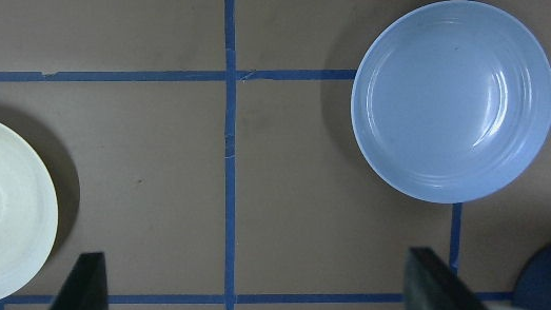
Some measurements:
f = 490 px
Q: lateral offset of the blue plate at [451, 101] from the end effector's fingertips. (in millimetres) right 226 millimetres
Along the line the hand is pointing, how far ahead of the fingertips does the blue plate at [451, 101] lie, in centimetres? about 34.1 centimetres
